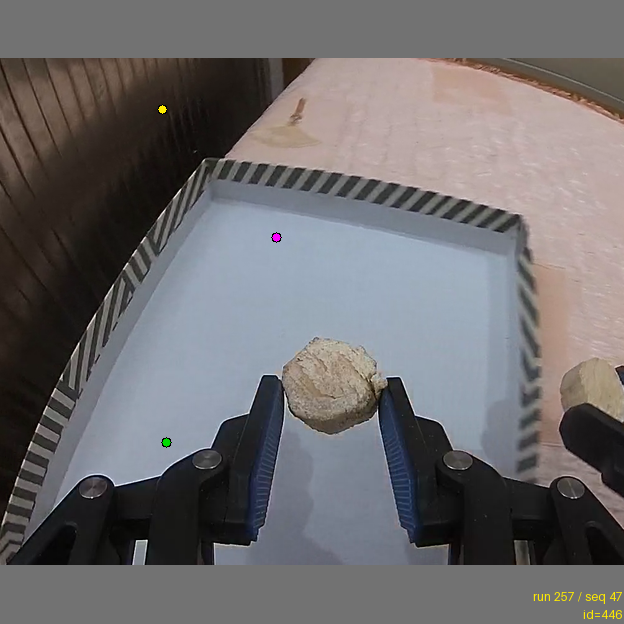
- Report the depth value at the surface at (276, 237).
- 253 mm
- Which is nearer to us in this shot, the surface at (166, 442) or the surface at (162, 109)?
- the surface at (166, 442)
